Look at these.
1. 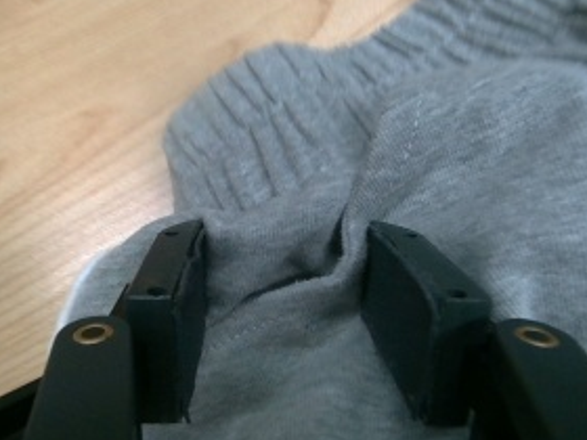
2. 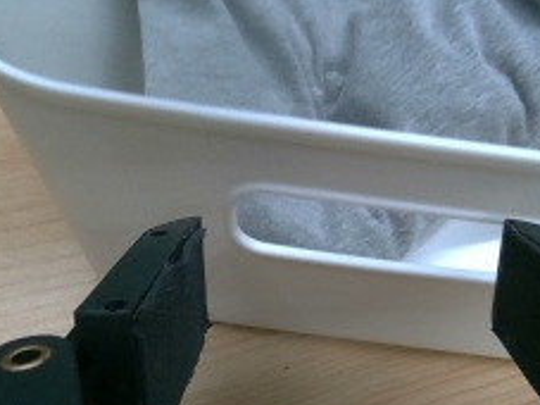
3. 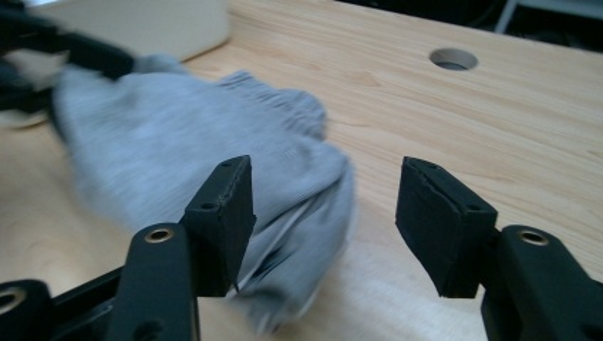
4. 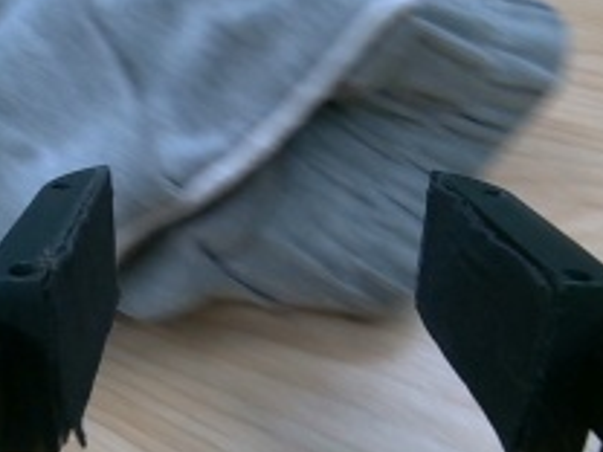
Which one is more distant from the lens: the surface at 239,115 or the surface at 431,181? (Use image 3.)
The surface at 239,115.
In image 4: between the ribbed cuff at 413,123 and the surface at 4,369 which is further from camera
The ribbed cuff at 413,123.
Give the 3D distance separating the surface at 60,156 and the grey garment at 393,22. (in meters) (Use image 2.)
0.128 meters.
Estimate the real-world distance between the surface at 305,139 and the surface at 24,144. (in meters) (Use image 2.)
0.061 meters.
